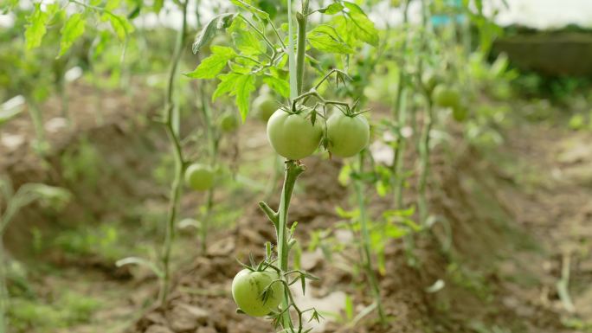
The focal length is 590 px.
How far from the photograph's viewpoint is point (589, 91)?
7484 millimetres

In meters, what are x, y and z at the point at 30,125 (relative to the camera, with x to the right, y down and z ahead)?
(-1.89, -0.29, 4.18)

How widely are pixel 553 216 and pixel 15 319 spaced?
3.40 metres

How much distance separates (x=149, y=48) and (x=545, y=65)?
17.0 feet

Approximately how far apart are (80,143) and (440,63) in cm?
257

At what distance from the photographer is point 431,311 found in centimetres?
232

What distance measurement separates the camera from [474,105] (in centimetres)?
539

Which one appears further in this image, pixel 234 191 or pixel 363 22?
pixel 234 191

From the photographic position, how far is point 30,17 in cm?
143

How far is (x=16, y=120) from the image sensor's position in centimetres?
428

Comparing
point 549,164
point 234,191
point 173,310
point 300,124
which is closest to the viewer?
point 300,124

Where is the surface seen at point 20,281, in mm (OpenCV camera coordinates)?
(-1306, 545, 2785)

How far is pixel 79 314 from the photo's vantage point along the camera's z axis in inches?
105

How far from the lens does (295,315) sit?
1.96 m

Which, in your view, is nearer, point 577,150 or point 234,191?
point 234,191

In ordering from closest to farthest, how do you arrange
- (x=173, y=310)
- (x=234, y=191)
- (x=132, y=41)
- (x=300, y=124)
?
(x=300, y=124)
(x=173, y=310)
(x=132, y=41)
(x=234, y=191)

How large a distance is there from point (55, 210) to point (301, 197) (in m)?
1.60

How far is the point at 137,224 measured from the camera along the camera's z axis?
372cm

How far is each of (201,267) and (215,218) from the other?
1.06 m

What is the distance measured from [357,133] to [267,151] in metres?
3.17

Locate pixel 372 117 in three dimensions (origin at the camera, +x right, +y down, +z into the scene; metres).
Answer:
(0.58, -0.37, 4.46)

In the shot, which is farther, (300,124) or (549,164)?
(549,164)

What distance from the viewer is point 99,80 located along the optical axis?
5273mm
